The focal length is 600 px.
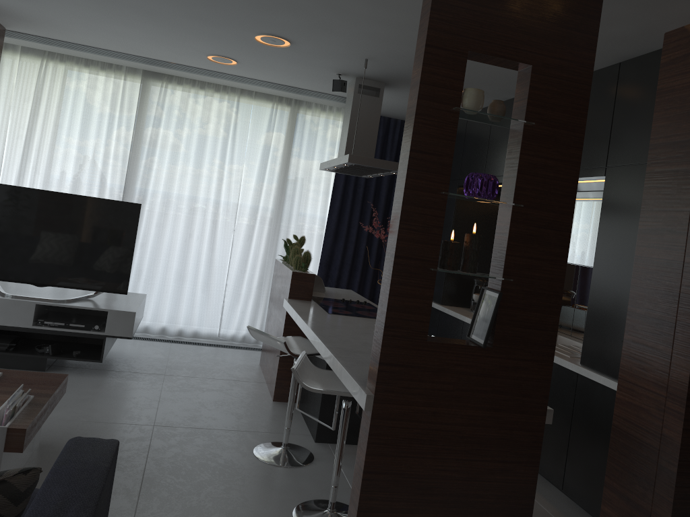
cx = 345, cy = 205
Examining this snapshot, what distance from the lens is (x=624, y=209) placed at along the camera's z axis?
328 cm

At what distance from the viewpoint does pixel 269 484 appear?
3.03 m

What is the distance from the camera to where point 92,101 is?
5716 mm

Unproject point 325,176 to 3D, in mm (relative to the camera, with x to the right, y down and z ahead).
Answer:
(-202, -309, 6255)

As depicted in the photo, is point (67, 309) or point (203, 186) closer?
point (67, 309)

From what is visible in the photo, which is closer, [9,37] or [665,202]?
[665,202]

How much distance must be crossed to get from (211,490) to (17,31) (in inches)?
160

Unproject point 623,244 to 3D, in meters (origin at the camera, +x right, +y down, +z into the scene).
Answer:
(1.52, 0.21, 3.24)

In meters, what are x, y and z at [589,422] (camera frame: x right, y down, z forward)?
(1.35, 1.20, 3.29)

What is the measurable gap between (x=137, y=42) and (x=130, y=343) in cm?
266

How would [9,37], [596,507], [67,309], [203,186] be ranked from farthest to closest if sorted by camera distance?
[203,186] > [9,37] > [67,309] > [596,507]

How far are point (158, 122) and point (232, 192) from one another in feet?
3.22

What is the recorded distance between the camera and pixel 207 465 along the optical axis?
314 cm

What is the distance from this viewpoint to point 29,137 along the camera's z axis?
18.2 ft

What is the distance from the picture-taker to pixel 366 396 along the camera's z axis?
2.19m

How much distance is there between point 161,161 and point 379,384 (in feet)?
14.0

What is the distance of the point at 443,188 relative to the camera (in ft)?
7.42

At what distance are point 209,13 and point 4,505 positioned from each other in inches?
120

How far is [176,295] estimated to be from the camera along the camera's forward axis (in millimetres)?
5874

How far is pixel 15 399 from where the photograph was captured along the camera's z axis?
2.61m

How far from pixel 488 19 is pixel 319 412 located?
8.33 ft

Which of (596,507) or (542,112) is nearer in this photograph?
(542,112)

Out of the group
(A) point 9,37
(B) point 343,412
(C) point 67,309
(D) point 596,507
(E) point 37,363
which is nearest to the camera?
(B) point 343,412
